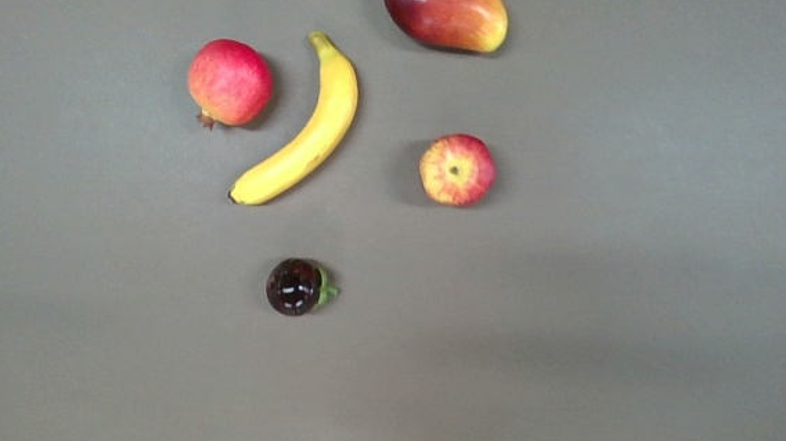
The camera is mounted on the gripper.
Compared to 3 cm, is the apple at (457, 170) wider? yes
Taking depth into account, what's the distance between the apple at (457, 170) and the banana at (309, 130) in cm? around 15.3 cm
